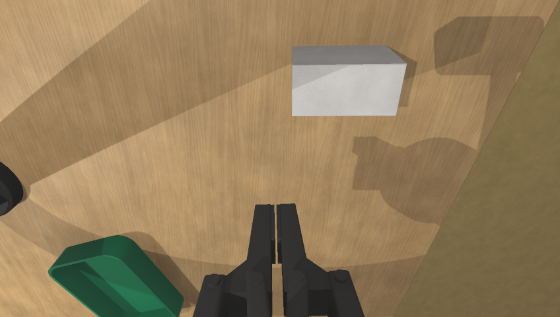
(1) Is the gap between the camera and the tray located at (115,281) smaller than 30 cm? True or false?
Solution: False
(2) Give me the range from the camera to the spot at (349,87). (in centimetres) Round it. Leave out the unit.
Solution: 22
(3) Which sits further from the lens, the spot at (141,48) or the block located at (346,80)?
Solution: spot at (141,48)
